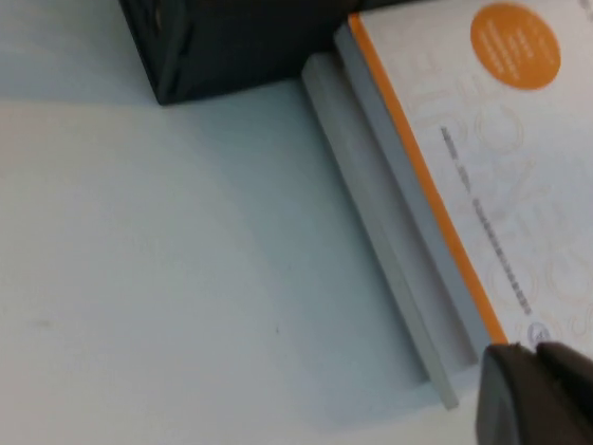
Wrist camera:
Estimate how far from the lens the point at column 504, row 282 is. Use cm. 27.7
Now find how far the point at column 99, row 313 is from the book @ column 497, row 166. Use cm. 19.1
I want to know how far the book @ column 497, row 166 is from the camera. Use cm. 29.3
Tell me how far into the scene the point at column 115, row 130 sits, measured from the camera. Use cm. 31.3
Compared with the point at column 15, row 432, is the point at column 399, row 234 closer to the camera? No
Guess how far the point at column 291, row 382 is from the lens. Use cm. 30.2
